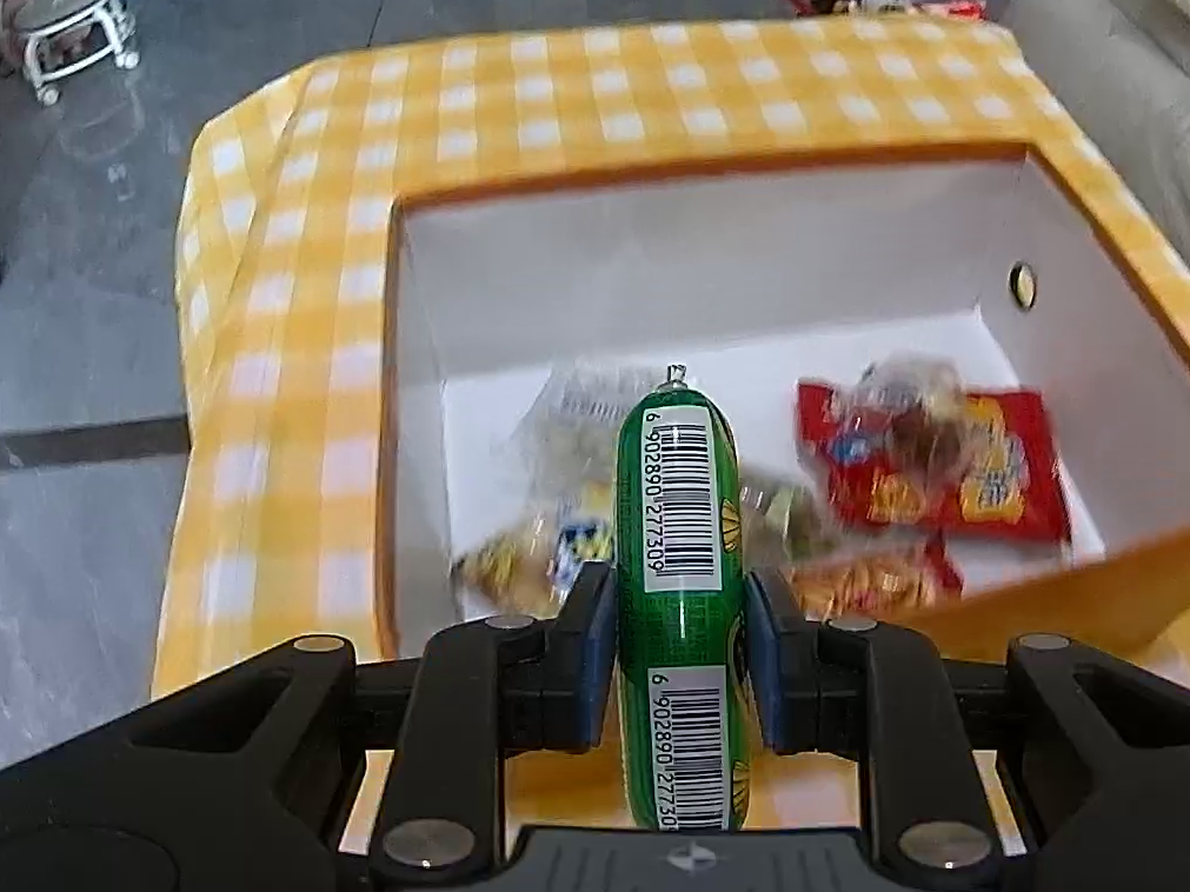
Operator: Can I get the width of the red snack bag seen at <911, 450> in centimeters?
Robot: 6.7cm
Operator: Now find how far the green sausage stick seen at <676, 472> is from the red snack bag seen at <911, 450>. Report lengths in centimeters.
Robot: 22.2cm
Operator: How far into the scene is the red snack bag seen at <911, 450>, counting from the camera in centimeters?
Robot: 34.7cm
